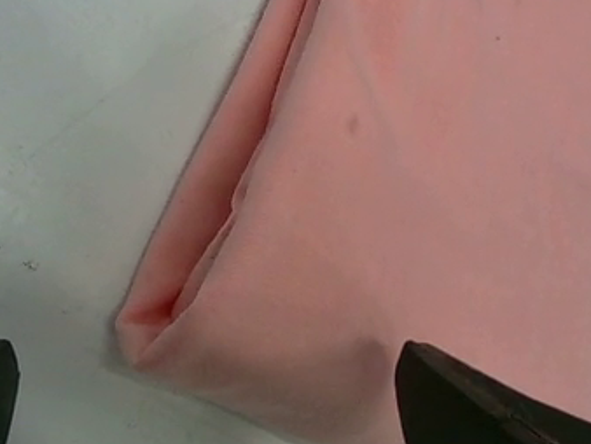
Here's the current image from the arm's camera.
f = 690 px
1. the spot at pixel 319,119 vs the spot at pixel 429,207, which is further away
The spot at pixel 429,207, by depth.
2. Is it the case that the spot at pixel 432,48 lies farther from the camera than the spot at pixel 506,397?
yes
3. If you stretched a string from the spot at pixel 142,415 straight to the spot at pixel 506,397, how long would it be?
My estimate is 3.6 inches.
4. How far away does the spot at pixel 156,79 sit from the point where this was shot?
Looks like 6.4 inches.
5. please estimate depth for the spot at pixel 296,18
The depth is 7.1 inches.
